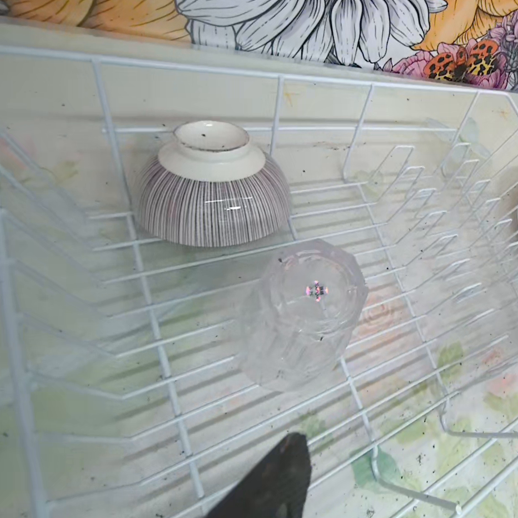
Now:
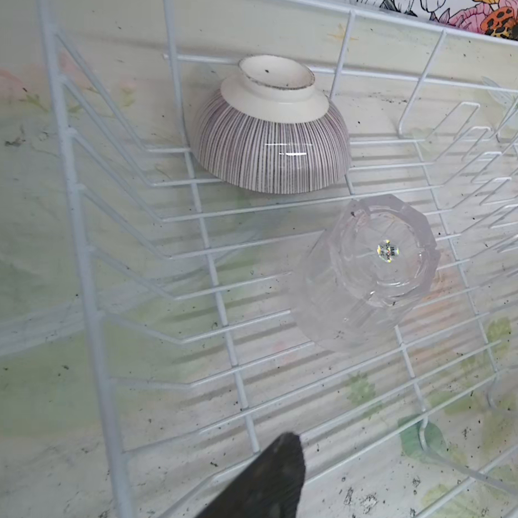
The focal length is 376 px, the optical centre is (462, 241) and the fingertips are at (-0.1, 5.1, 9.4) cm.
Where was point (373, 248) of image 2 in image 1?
[304, 290]
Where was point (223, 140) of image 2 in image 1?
[161, 202]
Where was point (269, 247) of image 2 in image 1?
[214, 297]
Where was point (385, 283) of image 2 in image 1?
[313, 321]
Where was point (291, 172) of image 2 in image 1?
[229, 225]
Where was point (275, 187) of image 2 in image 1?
[214, 240]
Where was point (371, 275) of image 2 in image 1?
[300, 315]
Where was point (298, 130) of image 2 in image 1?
[234, 187]
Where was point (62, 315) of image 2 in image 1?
[1, 384]
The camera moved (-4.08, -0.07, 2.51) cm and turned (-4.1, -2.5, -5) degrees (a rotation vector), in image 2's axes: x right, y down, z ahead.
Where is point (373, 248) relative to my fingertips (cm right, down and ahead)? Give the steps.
Match in image 1: (304, 290)
Lens distortion: small
Corrected for the turn = (304, 290) rotated by (4.1, 2.5, 5) degrees = (321, 249)
Parallax in x = 321 - 373 = -52 px
Pixels from centre = 321 - 462 = -141 px
Depth = (focal length × move right - pixels from centre × move ahead) / parallax = (376 × (-4.08) - (-141) × 2.51) / (-52) = (-1534.08 - (-353.91)) / (-52) = -1180.17 / (-52) = 22.7 cm
Right of the camera = (x - centre x) × depth / focal length = (373 - 462) × 22.7 / 376 = -5.4 cm
Down from the camera = (y - centre y) × depth / focal length = (248 - 241) × 22.7 / 376 = 0.4 cm
Offset = (right, down, depth) - fingertips = (-5.4, 0.4, 22.7) - (-0.1, 5.1, 9.4) = (-5.3, -4.7, 13.3) cm
Is that point where the fingertips would close? no
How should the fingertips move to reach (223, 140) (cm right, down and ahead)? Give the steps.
Match in image 1: (161, 202)
Lens distortion: small
Corrected for the turn = (161, 202) rotated by (4.1, 2.5, 5) degrees = (189, 151)
Parallax in x = 189 - 223 = -34 px
Pixels from centre = 189 - 462 = -273 px
Depth = (focal length × move right - pixels from centre × move ahead) / parallax = (376 × (-4.08) - (-273) × 2.51) / (-34) = (-1534.08 - (-685.23)) / (-34) = -848.85 / (-34) = 25.0 cm
Right of the camera ≈ -15.9 cm
Down from the camera ≈ -6.2 cm
Offset = (right, down, depth) - fingertips = (-15.9, -6.2, 25.0) - (-0.1, 5.1, 9.4) = (-15.8, -11.3, 15.6) cm
Is that point where the fingertips would close? no
